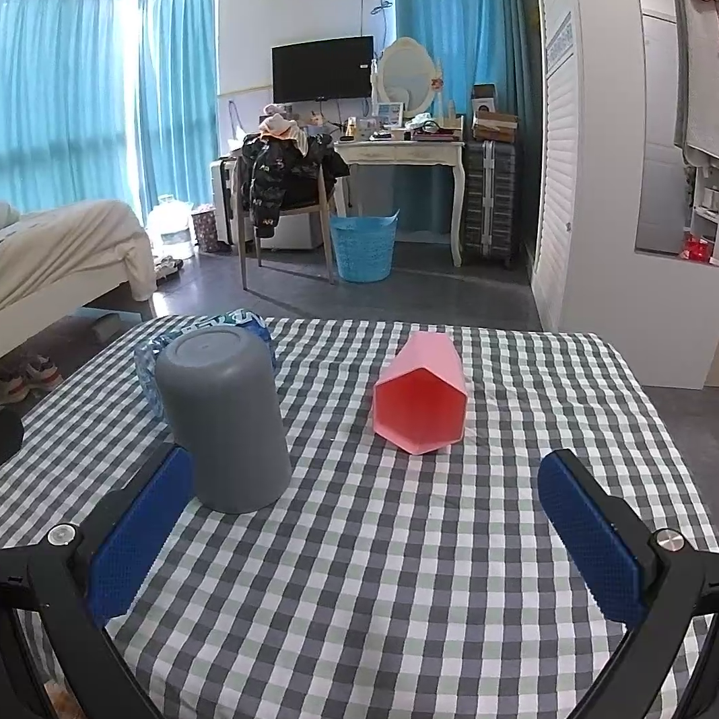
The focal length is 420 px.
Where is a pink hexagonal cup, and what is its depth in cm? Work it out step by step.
Pixel: (421, 397)
Opposite edges: (373, 393), (466, 393)
Span in pixels = 466 − 373 = 93 px
Physical span ≈ 6.1 cm
Distance from the camera = focal length × physical span / span in pixels = 420 × 6.1 / 93 = 27.5 cm
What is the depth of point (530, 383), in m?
0.352
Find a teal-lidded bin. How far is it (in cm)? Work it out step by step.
Pixel: (361, 239)
Opposite edges: (335, 250), (393, 247)
Span in pixels = √((393 − 335)² + (250 − 247)²) = 58 px
Physical span ≈ 29.2 cm
Distance from the camera = focal length × physical span / span in pixels = 420 × 29.2 / 58 = 211.4 cm
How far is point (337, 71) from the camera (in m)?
2.357
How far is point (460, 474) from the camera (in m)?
0.260
